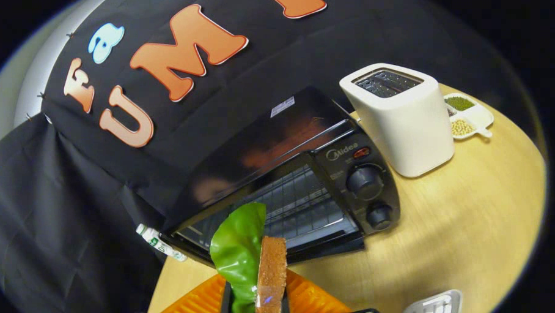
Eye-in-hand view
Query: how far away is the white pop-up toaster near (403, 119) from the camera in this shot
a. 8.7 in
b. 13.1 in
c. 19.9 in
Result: a. 8.7 in
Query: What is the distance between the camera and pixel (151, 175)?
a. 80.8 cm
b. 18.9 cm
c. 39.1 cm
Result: a. 80.8 cm
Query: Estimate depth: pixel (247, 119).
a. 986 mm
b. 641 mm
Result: b. 641 mm
